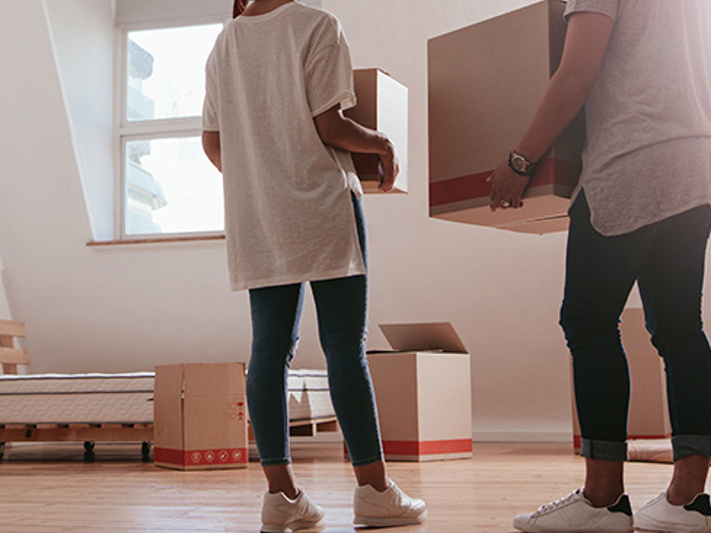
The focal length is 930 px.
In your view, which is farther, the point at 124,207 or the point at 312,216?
the point at 124,207

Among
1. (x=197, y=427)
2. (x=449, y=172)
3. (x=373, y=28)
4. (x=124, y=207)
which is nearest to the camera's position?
(x=449, y=172)

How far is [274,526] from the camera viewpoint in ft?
5.32

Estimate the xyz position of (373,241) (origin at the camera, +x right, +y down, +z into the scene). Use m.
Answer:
(0.09, -0.12, 4.27)

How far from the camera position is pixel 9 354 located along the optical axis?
15.0 ft

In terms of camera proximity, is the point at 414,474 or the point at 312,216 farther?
the point at 414,474

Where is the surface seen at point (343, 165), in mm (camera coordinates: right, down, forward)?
(-20, -177, 1645)

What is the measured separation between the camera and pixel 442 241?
419 centimetres

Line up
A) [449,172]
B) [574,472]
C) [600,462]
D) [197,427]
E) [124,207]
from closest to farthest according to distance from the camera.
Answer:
[600,462] → [449,172] → [574,472] → [197,427] → [124,207]

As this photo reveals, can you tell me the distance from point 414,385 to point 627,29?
6.96ft

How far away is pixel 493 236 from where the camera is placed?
4170 mm

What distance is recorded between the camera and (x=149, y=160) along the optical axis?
16.5 feet

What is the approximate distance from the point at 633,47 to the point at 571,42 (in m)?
0.10

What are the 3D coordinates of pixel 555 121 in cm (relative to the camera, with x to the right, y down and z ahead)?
(32, -23, 148)

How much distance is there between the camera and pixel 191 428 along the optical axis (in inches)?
130

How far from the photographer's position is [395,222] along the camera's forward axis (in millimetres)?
4199

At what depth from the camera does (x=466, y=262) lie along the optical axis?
4.21m

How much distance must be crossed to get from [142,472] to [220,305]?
4.92 feet

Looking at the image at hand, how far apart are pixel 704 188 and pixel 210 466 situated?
7.59ft

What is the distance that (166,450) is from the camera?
11.2 ft

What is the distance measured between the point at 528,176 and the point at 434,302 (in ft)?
9.29

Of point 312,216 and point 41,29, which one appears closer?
point 312,216

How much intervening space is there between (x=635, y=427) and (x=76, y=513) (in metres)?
2.40
